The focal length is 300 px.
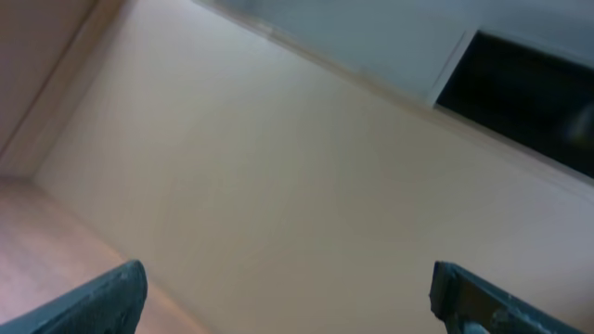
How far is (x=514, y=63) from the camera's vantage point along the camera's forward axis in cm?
92.5

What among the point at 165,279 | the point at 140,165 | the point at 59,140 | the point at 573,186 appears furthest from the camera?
the point at 59,140

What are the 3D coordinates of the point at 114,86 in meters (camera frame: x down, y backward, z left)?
(-0.249, -0.935, 0.561)

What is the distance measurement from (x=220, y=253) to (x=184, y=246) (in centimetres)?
11.0

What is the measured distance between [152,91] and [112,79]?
16.2 cm

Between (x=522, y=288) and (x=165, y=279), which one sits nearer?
(x=522, y=288)

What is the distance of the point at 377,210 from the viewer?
70.1cm

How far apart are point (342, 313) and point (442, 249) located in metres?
0.269

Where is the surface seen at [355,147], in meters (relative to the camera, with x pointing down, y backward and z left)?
(-0.046, -0.729, -0.150)

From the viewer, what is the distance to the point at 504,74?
3.054 ft

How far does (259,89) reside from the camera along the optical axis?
0.811m

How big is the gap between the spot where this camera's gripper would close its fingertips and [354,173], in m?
0.646

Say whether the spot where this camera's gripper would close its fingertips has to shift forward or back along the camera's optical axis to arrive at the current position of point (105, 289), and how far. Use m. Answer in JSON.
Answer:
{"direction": "back", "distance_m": 0.021}

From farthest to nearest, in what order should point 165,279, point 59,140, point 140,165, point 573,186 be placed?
point 59,140 > point 140,165 > point 165,279 > point 573,186

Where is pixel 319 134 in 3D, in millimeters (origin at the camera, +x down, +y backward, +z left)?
(-80, -756, -64)

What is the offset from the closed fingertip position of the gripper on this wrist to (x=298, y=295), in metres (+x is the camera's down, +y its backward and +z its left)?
(0.277, -0.629, -0.011)

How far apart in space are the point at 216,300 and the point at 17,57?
82.8 centimetres

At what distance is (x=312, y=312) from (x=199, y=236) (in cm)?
35.2

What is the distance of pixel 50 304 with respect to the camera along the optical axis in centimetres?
6.4

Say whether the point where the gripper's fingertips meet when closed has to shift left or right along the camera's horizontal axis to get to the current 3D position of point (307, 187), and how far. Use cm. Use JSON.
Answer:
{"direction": "right", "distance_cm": 3.4}

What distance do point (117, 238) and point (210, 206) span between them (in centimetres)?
31.3

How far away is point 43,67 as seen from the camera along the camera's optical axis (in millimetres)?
846

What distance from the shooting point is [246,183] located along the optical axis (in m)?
0.791

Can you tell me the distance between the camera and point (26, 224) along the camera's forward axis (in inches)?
29.27

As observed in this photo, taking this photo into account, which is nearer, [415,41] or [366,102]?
[366,102]

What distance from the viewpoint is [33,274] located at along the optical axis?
61.5 cm

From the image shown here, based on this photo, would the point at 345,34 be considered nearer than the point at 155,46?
No
